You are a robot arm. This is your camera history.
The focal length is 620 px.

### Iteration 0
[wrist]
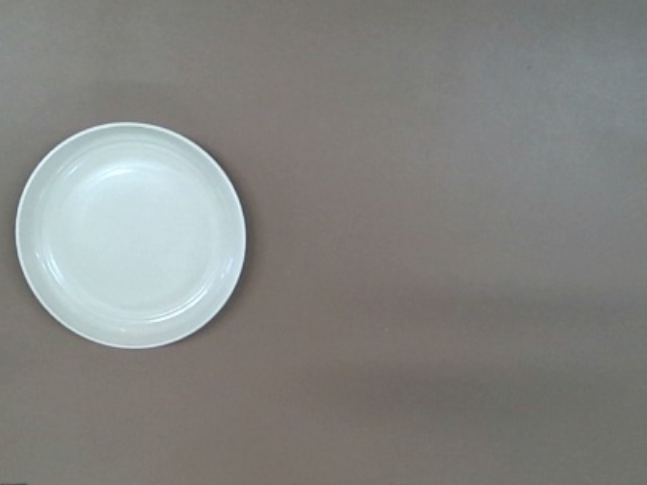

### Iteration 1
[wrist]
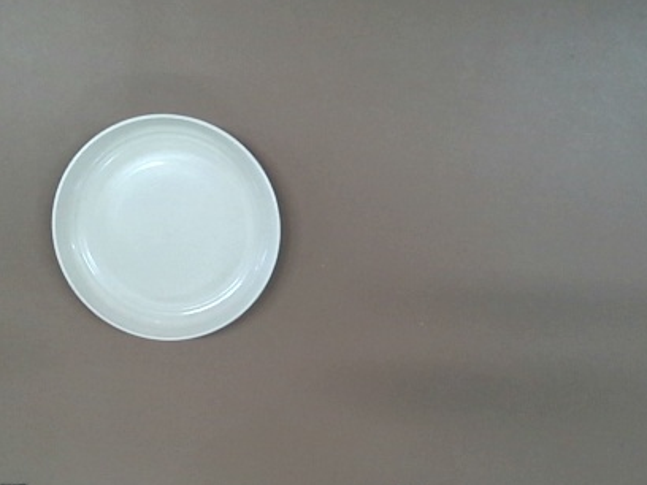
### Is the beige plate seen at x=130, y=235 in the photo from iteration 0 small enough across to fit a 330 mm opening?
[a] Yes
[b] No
[a]

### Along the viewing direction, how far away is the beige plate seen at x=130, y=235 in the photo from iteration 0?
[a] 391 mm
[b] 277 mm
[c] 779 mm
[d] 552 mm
[d]

